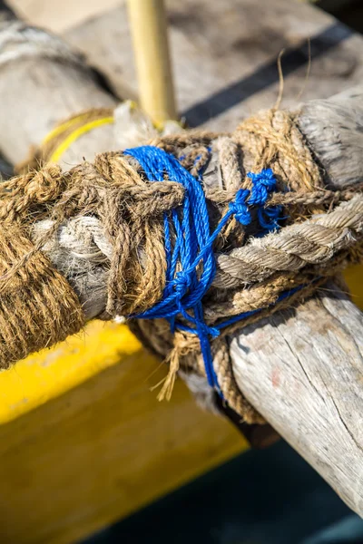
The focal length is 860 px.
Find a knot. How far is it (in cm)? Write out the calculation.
Pixel: (195, 246)
Endpoints: (168, 394), (197, 155)
Apparent size = sqrt((197 - 168)^2 + (394 - 155)^2) = 241 px
Actual size: about 20.0 cm
Depth = focal length * actual size / apparent size = 860 * 20.0 / 241 = 71.4 cm
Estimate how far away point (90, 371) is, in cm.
90.4
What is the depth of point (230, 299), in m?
0.751
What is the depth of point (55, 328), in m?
0.701
